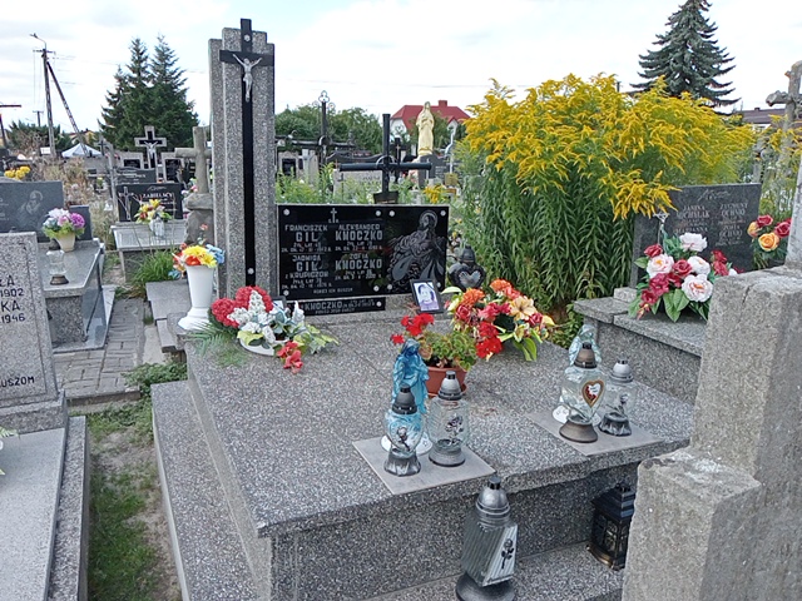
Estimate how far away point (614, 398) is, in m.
2.22
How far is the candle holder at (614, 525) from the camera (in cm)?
212.8
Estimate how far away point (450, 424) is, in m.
1.92
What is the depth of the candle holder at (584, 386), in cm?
217.5
